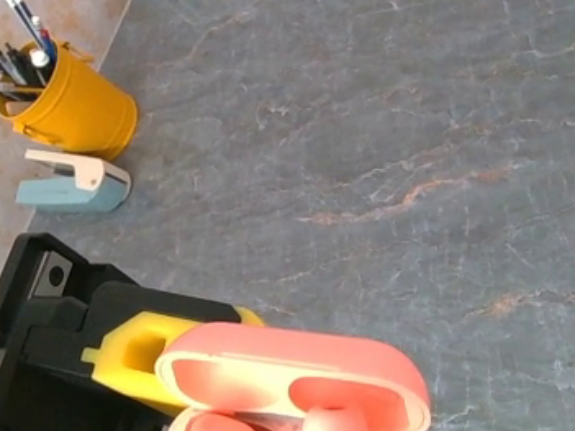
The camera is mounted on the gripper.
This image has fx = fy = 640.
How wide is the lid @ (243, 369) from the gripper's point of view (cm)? about 1.8 cm
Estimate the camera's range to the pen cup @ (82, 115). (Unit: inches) about 25.7 in
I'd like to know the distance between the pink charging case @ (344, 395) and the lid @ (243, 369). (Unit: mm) about 22 mm
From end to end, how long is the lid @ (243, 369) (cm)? about 5.6 cm
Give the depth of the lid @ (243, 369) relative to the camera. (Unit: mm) about 134 mm
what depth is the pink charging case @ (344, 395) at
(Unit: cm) about 13.1 cm
